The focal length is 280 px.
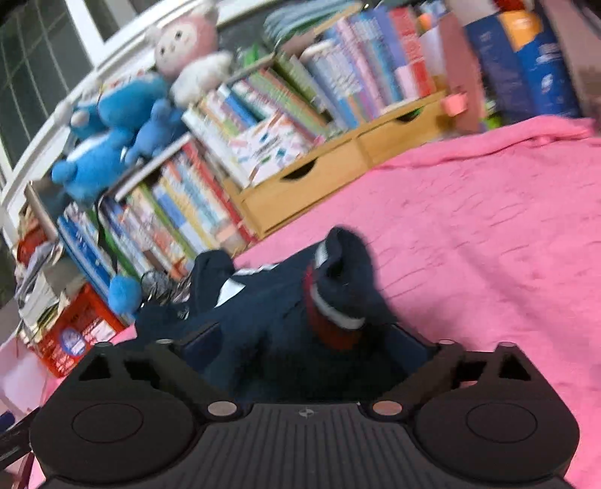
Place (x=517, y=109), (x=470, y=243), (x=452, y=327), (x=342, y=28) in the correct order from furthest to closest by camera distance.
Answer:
(x=342, y=28)
(x=517, y=109)
(x=470, y=243)
(x=452, y=327)

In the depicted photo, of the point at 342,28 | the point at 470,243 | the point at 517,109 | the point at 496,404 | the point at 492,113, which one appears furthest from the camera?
the point at 342,28

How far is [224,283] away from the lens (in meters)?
0.33

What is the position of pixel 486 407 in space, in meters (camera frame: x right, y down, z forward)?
(0.043, 0.035, 0.050)

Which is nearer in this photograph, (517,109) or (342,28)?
(517,109)

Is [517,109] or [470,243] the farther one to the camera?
[517,109]

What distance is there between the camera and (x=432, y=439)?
0.150ft

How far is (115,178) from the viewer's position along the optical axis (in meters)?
0.45

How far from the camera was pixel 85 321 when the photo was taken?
1.566ft

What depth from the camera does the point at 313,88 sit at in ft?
1.54

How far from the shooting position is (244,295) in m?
0.26

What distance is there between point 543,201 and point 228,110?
0.52 metres

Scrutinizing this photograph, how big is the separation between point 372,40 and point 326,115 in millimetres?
197

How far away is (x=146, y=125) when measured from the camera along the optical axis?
43.6 centimetres

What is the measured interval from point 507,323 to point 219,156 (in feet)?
1.64

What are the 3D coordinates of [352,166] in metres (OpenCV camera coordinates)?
(0.082, -0.168, 0.483)

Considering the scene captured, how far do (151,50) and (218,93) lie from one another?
0.28 meters

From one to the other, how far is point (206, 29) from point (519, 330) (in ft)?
2.22

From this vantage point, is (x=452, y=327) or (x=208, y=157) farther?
(x=208, y=157)

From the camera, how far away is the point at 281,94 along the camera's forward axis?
0.48 meters

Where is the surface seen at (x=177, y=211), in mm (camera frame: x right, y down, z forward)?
(-255, -96, 512)

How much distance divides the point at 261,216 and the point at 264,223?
0.51 inches

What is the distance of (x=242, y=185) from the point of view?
48.6 cm
